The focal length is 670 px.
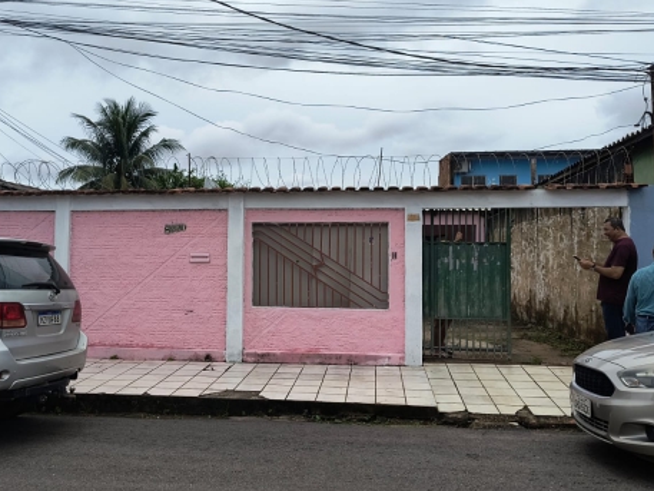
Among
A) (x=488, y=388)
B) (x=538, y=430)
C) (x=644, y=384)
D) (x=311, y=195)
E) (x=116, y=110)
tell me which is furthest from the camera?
(x=116, y=110)

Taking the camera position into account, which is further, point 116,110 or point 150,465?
point 116,110

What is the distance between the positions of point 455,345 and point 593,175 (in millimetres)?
5821

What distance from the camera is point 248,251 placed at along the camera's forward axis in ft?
31.0

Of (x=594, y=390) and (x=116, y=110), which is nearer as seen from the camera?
(x=594, y=390)

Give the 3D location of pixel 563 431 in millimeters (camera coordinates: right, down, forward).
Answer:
(2227, 1759, 6443)

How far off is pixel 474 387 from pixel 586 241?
4537mm

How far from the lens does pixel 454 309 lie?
9348 mm

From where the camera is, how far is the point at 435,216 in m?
9.37

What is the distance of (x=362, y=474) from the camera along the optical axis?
4.88 m

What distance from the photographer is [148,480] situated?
182 inches

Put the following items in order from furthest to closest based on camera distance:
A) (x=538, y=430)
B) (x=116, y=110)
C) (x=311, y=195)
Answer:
(x=116, y=110), (x=311, y=195), (x=538, y=430)

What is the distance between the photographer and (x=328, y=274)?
9.43m

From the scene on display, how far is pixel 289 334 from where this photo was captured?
9297 millimetres

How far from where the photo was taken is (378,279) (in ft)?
30.6

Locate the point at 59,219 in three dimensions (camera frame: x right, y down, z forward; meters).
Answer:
(-3.94, -0.38, 9.63)

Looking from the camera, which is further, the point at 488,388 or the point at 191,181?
the point at 191,181

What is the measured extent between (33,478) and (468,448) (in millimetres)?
3451

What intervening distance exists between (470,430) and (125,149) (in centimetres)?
2011

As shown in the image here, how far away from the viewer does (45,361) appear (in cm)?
537

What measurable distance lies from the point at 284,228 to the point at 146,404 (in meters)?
3.38

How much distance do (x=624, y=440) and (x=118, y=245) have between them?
7169mm

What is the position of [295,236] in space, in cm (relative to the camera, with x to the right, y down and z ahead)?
(-45, -12, 949)
